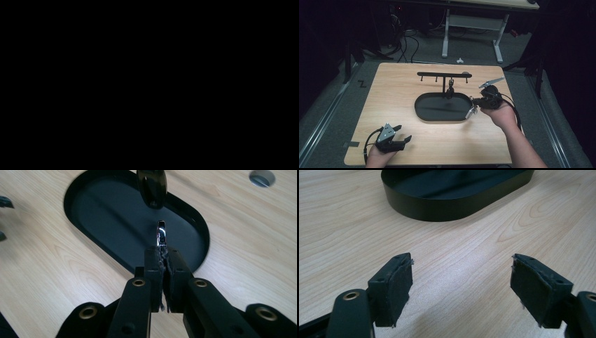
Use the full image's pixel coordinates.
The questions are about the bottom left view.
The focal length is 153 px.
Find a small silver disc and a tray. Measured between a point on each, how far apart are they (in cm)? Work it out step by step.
Small silver disc: pixel (262, 177), depth ≈ 31.5 cm
Tray: pixel (105, 215), depth ≈ 30.6 cm
Gap across the image ≈ 33.4 cm
Depth gap = 31.5 − 30.6 = 0.9 cm
Straight-line distance = √(gap across the image² + depth gap²) = √(33.4² + 0.9²) = 33.4 cm
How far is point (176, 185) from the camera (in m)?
0.318
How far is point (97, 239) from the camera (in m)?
0.290
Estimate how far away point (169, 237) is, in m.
0.279
